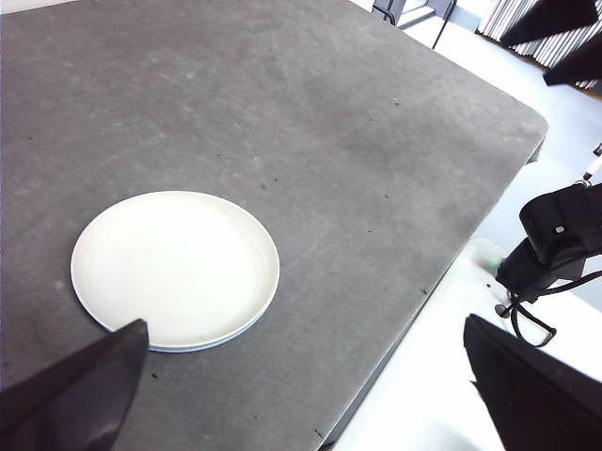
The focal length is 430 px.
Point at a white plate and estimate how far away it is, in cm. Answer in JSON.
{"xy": [181, 260], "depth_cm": 47.5}
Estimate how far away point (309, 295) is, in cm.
49.0
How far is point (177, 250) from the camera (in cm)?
48.2
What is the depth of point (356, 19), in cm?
100.8
